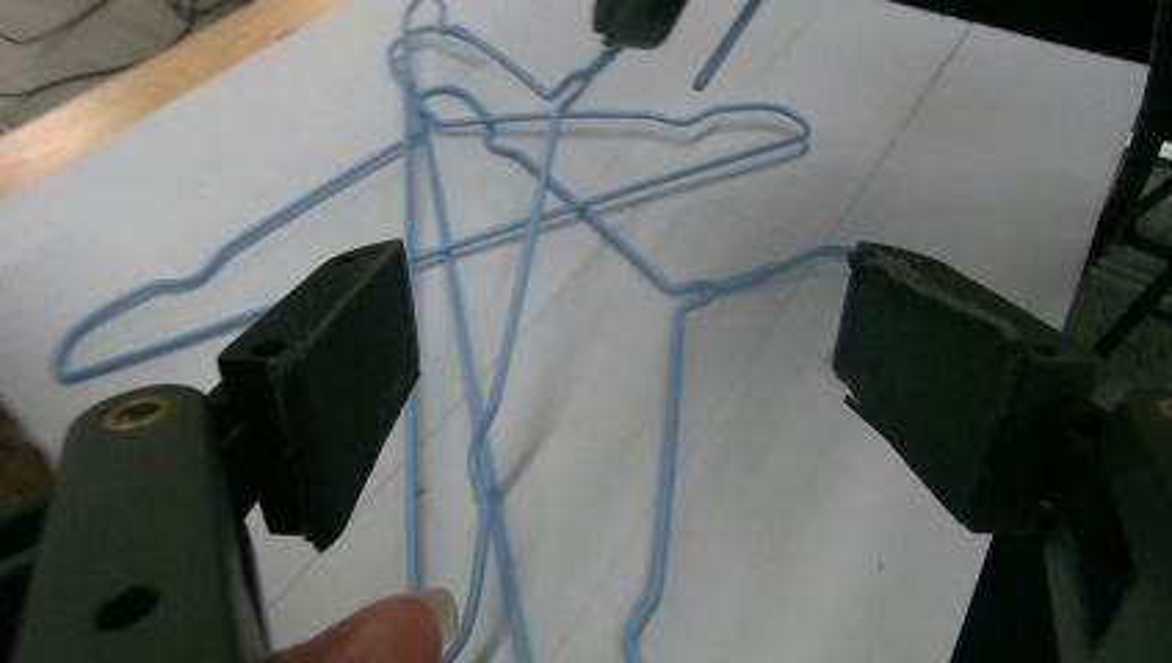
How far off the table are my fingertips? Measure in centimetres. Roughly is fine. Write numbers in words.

fourteen centimetres

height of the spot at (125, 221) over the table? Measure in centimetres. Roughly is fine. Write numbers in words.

zero centimetres

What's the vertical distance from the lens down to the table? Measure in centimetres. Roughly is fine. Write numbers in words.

twenty-three centimetres

